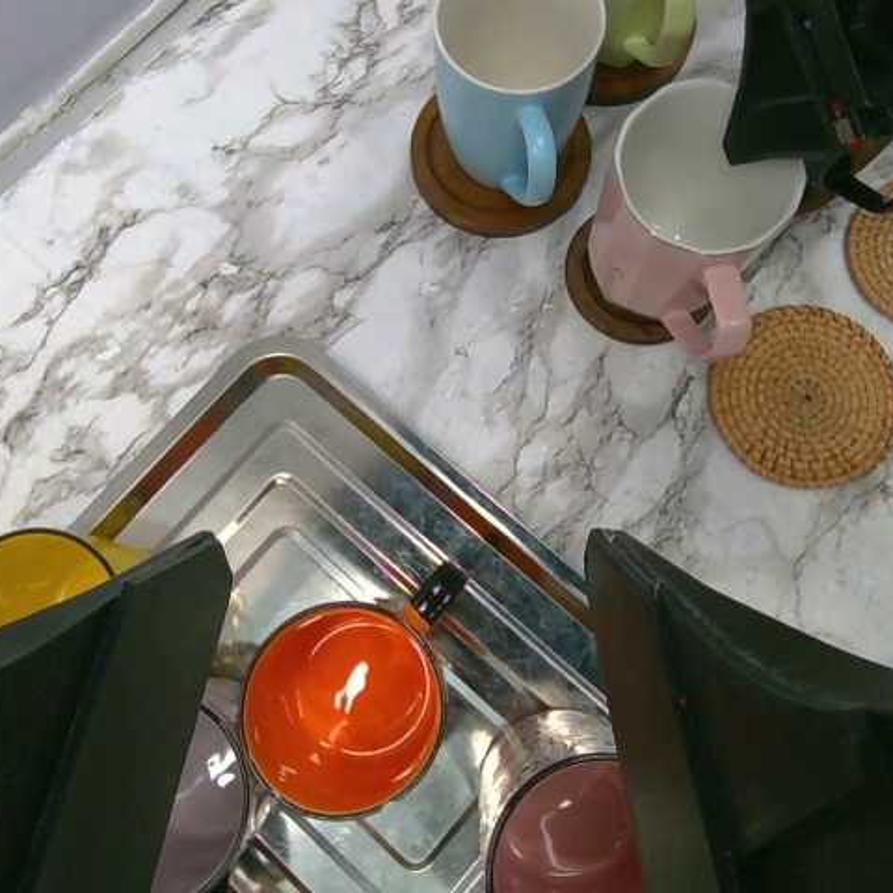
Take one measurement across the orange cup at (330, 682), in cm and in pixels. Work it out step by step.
Real size ≈ 8.3 cm
Edge pixels: (250, 670), (443, 699)
Apparent size = √((443 − 250)² + (699 − 670)²) = 195 px
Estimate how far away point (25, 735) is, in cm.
7.7
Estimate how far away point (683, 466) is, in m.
0.409
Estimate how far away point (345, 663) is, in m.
0.353
